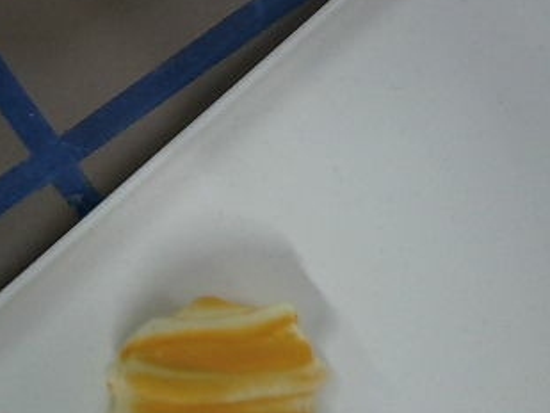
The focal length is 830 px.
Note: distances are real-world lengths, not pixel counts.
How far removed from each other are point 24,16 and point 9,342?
10.0cm

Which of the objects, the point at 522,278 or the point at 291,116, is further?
the point at 522,278

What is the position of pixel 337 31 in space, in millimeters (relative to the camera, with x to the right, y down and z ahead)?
(19, -55, 262)

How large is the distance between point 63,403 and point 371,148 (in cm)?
12.6

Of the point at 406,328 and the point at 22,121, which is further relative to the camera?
the point at 406,328

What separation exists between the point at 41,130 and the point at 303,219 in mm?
87

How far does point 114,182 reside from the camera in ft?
0.84

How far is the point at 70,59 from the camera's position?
248mm

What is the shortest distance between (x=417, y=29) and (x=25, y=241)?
0.461ft

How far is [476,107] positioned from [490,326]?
2.85 inches

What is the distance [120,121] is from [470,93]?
0.11 metres

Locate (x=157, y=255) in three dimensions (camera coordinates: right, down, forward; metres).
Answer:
(-0.037, 0.015, 0.258)

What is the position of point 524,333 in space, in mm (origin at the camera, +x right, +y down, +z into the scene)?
(82, 42, 287)

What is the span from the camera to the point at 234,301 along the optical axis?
265 mm

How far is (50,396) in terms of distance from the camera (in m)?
0.25

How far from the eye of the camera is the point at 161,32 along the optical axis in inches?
9.96

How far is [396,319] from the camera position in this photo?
277 mm

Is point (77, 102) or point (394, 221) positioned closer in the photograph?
point (77, 102)

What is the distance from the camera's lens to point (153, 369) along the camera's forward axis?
22.9 cm

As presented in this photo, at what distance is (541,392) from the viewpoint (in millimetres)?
290

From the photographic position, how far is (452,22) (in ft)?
0.89
